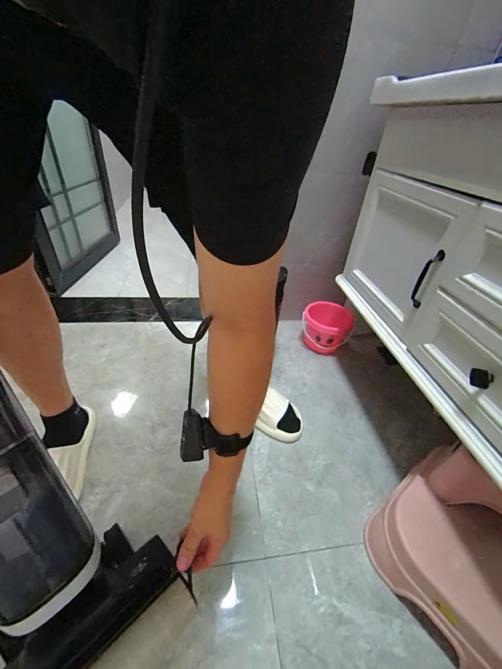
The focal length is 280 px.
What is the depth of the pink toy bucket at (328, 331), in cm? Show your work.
Edge pixels: (327, 301), (327, 355)
Physical span ≈ 20.1 cm
Span in pixels = 355 - 301 = 54 px
Distance from the camera = focal length × physical span / span in pixels = 280 × 20.1 / 54 = 104.2 cm
